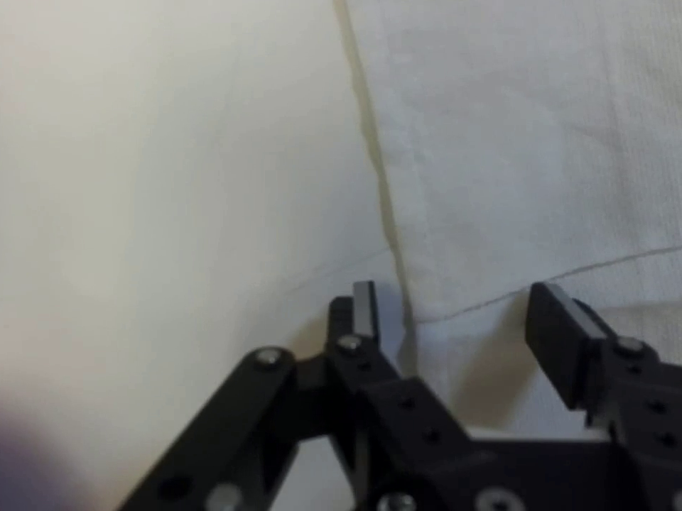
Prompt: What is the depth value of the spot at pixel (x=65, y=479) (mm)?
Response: about 187 mm

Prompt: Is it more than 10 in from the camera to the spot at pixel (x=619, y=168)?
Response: no

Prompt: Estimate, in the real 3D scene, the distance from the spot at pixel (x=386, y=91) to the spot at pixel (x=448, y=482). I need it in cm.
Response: about 11.8 cm

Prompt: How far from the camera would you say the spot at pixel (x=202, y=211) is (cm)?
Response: about 16.9 cm

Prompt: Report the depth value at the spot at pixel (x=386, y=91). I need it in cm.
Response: about 15.9 cm

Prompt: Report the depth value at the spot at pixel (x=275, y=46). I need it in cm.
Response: about 15.9 cm

